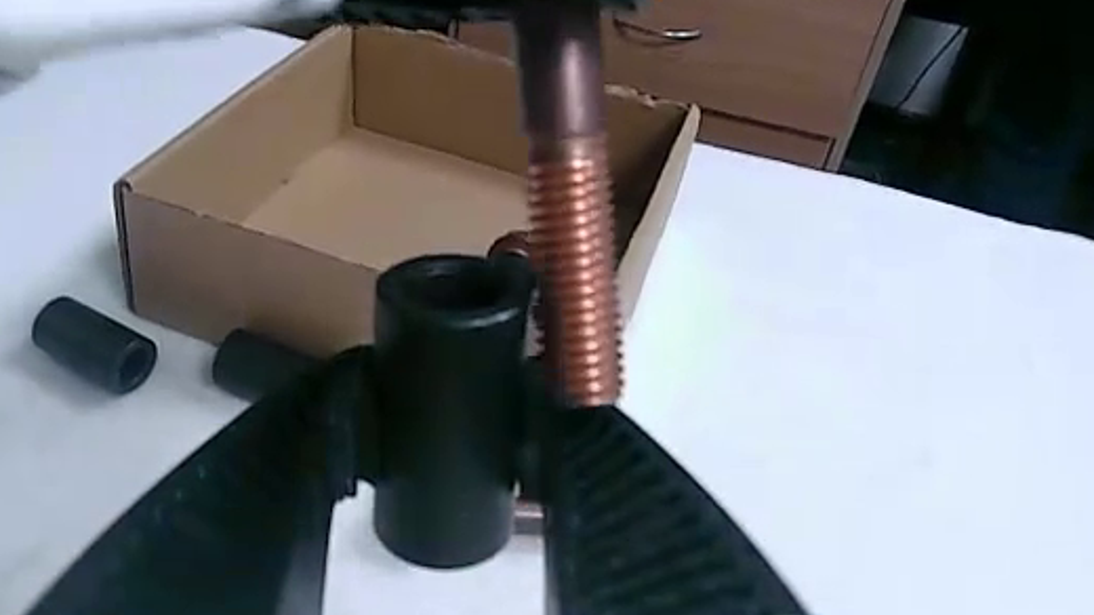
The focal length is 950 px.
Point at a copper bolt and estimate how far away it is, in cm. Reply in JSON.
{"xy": [556, 36], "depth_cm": 11.0}
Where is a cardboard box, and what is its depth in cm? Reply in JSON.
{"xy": [373, 152], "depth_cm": 43.0}
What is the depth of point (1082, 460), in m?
0.322
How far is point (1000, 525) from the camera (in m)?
0.293
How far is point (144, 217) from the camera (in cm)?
29.5
